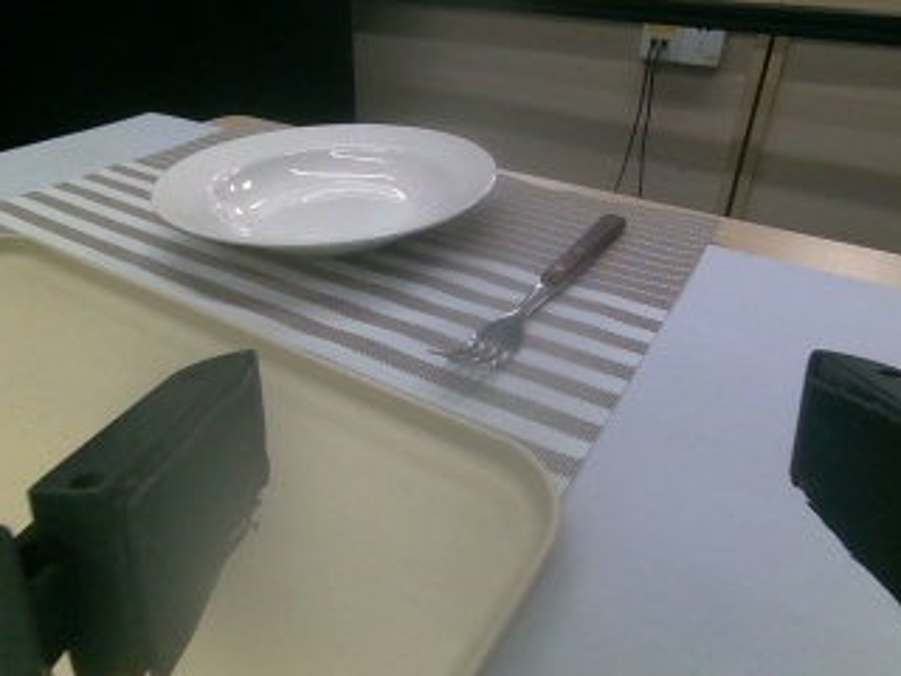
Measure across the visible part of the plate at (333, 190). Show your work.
Actual size ≈ 20.1 cm
Edges: (156, 188), (491, 188)
Size in pixels = 491 - 156 = 335 px
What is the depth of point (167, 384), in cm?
8.2
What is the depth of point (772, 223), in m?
1.398
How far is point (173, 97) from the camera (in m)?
0.987
